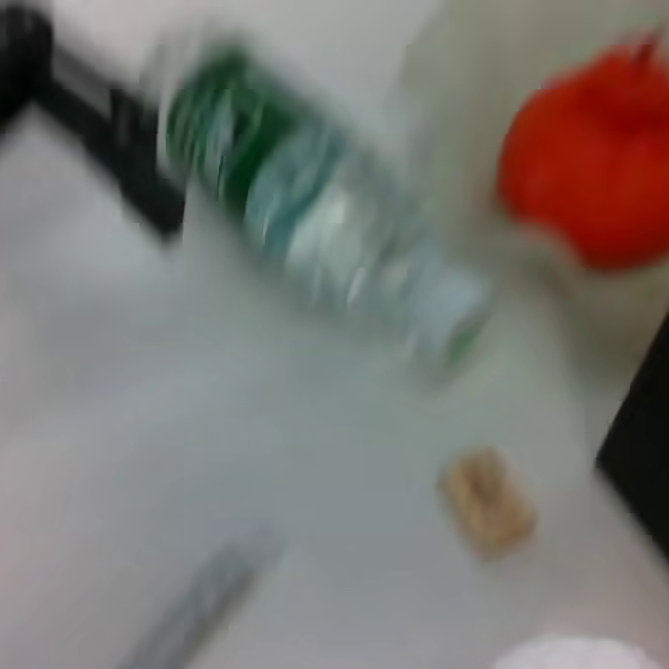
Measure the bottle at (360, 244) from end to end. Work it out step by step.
Real span ≈ 16.4 cm
Endpoints: (179, 76), (470, 347)
Apparent span = √((470 - 179)² + (347 - 76)²) = 398 px
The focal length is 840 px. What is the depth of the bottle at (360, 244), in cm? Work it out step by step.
Distance = focal length · real span / apparent span = 840 · 16.4 / 398 = 34.6 cm
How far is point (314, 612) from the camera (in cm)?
29.2
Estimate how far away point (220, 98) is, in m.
0.34
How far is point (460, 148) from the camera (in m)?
0.36
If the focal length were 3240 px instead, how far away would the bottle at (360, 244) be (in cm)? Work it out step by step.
Distance = focal length · real span / apparent span = 3240 · 16.4 / 398 = 133.5 cm
